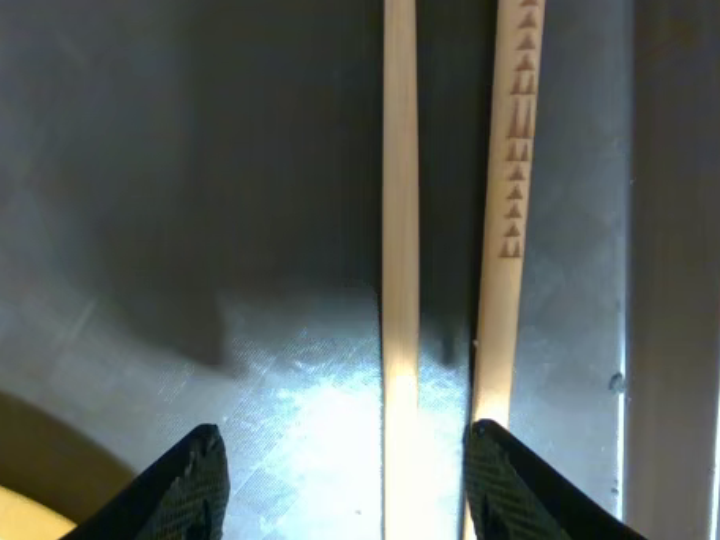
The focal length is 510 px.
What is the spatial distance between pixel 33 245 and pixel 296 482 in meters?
0.078

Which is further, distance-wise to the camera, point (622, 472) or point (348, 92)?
point (622, 472)

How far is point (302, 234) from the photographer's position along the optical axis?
0.343 feet

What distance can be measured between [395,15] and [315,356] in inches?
2.74

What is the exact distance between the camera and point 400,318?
10.8cm

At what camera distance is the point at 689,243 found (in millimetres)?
108

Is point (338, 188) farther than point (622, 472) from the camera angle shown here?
No

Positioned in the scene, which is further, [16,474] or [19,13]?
[16,474]

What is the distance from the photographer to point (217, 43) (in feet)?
0.309

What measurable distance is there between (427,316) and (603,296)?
0.123 feet

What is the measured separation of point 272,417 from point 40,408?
53 millimetres

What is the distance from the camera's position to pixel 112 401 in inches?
4.45

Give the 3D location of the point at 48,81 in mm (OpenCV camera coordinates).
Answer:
(-60, -36, 95)

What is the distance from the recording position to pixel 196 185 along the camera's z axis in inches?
3.98

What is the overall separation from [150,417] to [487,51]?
0.105 meters

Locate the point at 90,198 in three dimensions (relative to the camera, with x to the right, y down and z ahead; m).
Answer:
(-0.055, -0.015, 0.101)

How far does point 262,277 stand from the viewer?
0.350 feet

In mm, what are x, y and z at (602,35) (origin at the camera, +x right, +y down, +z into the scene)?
(45, -44, 96)

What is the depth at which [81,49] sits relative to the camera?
0.306 feet

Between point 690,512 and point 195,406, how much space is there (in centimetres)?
12.0

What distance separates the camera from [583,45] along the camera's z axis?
0.097 meters
